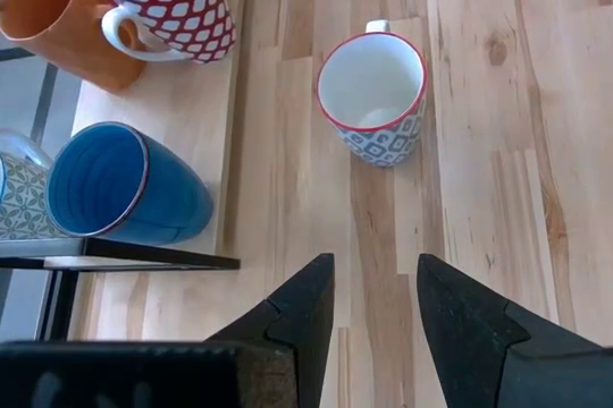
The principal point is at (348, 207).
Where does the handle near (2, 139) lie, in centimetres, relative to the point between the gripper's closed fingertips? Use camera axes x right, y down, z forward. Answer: (-30.0, -7.6, 19.7)
